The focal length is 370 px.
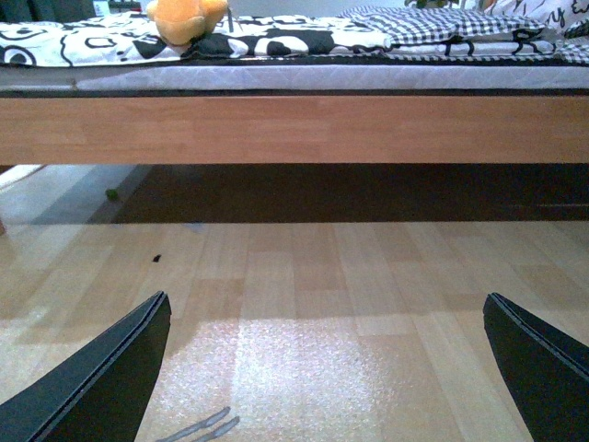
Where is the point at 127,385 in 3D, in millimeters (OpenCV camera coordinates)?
(-37, 35, 80)

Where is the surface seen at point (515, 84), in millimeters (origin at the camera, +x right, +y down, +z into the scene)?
(523, -333, 858)

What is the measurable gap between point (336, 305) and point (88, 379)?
842 mm

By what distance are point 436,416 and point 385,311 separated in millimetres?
275

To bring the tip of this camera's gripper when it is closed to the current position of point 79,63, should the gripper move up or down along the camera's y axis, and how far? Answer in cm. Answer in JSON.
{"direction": "up", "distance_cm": 39.6}

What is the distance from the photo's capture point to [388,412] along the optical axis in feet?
2.070

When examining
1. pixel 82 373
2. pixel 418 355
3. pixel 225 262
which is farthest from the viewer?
pixel 225 262

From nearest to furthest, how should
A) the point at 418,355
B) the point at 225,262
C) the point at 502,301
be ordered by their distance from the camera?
the point at 502,301 → the point at 418,355 → the point at 225,262

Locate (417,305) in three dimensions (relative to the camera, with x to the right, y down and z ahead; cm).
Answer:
(29.6, 19.3, 88.2)

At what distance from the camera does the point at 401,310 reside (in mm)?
867

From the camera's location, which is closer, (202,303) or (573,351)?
(573,351)

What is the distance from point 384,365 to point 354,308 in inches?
6.69

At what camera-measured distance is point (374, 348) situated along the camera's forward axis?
0.768 m

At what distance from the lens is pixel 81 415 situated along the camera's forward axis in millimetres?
66

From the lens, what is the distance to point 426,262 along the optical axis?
101.2 cm

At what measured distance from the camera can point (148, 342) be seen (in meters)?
0.087

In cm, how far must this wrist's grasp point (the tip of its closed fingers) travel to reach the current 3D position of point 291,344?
71.9

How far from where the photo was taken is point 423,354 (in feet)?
2.460

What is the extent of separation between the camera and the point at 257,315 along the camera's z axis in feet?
2.803

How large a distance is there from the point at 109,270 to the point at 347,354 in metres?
0.656

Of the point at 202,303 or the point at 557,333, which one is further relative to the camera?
the point at 202,303

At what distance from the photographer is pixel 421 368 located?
2.347ft

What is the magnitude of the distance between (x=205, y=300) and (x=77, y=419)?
855 millimetres

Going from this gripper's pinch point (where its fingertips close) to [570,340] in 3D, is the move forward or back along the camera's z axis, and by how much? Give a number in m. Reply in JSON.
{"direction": "back", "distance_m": 0.022}

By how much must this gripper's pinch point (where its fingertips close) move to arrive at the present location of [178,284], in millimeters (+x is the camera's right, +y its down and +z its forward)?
(-304, 130, 830)

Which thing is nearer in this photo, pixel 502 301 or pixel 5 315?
pixel 502 301

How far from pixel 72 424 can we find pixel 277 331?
2.537 ft
